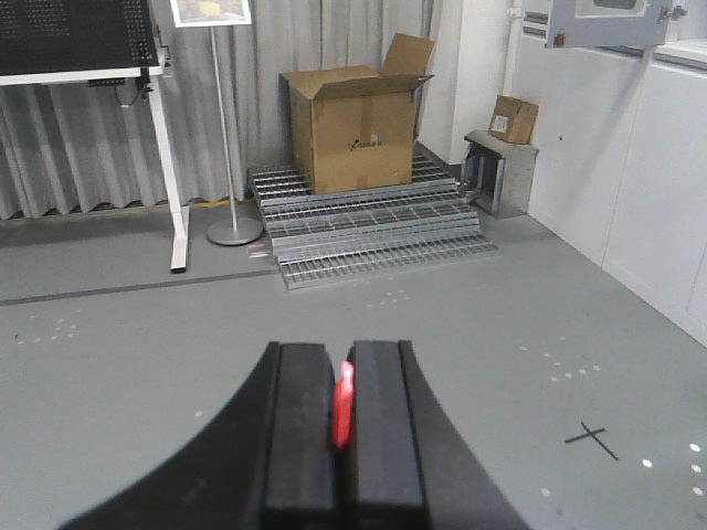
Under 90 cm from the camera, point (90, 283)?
no

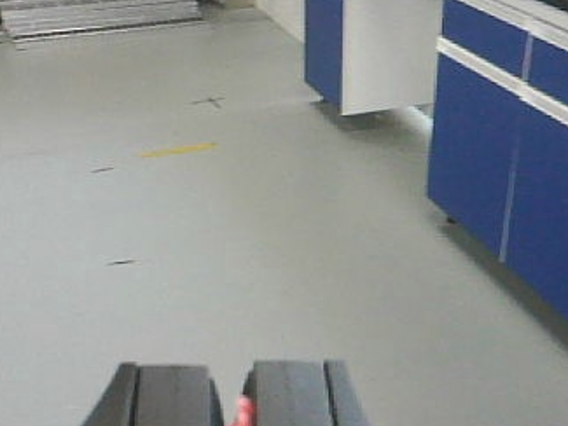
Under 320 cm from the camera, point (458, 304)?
yes

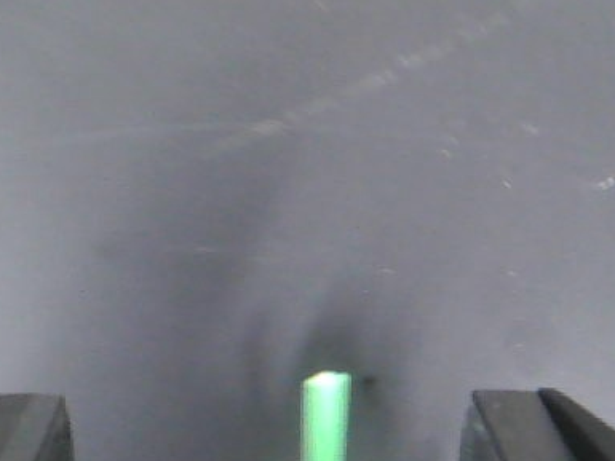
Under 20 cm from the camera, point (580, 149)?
no

